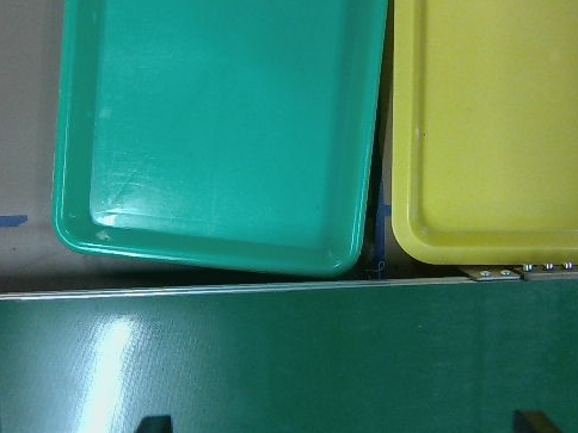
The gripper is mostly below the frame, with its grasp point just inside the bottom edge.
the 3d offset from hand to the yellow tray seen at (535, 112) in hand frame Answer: Right 7.1 inches; up 4.6 inches; forward 12.0 inches.
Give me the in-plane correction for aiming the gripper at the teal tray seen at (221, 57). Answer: Left 3.0 inches; up 6.4 inches.
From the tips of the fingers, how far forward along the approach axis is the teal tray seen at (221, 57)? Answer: ~12.5 inches.
